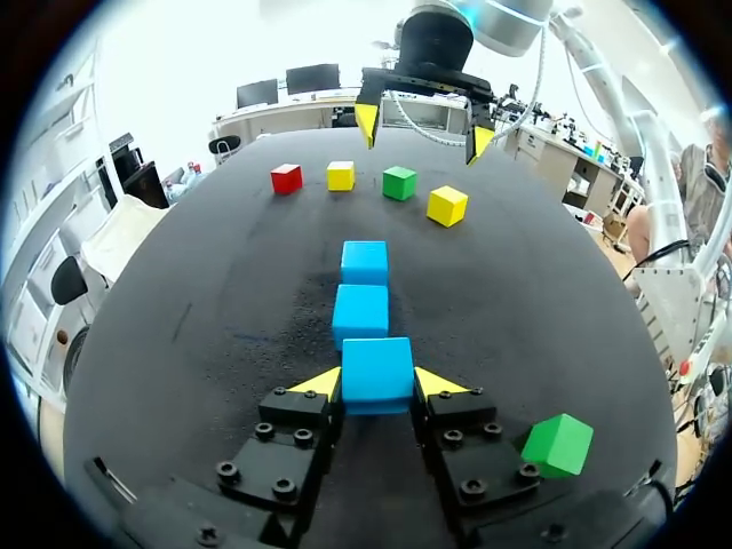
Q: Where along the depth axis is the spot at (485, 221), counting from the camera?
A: 10.1 in
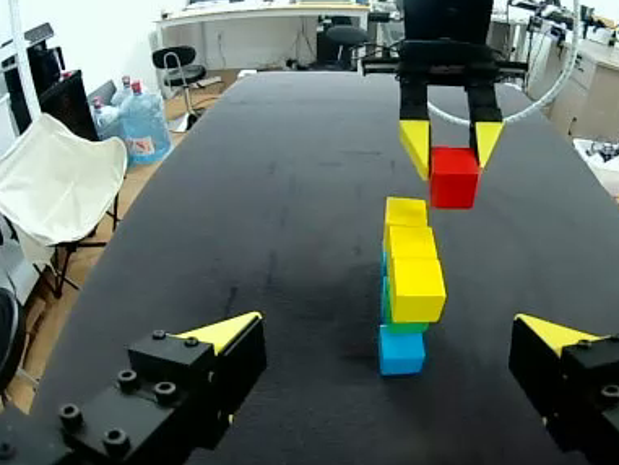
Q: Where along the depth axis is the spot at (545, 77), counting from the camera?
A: 69.5 in
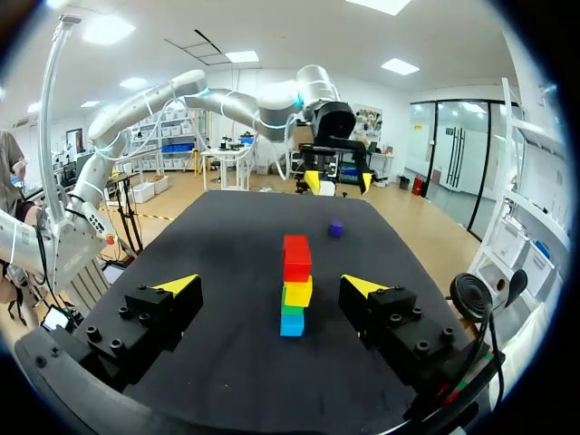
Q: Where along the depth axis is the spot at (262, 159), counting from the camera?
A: 169.2 in
